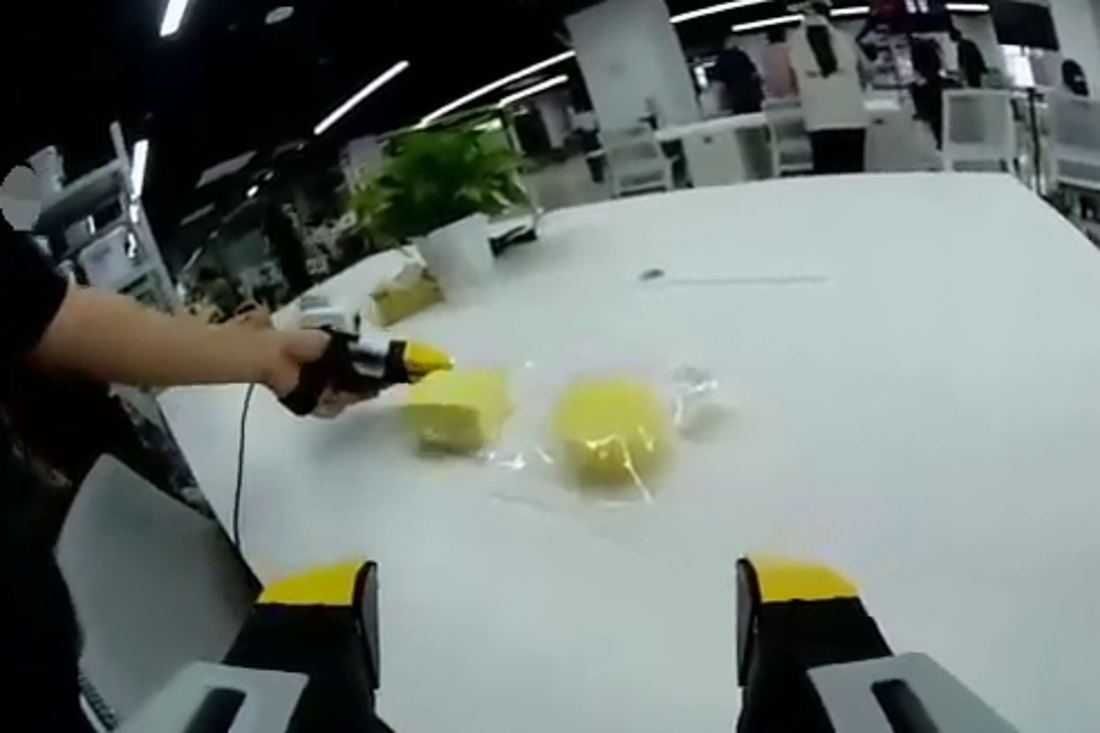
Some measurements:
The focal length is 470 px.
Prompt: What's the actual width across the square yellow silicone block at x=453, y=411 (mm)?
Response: Edge to edge, the square yellow silicone block at x=453, y=411 spans 99 mm.

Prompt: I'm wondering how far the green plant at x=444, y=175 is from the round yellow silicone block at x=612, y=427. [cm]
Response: The actual distance between the round yellow silicone block at x=612, y=427 and the green plant at x=444, y=175 is close to 68 cm.

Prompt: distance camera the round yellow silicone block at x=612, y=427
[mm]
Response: The camera is separated from the round yellow silicone block at x=612, y=427 by 325 mm.

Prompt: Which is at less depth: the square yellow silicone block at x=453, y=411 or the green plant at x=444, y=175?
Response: Comparing the square yellow silicone block at x=453, y=411 with the green plant at x=444, y=175, the nearer to the camera is the square yellow silicone block.

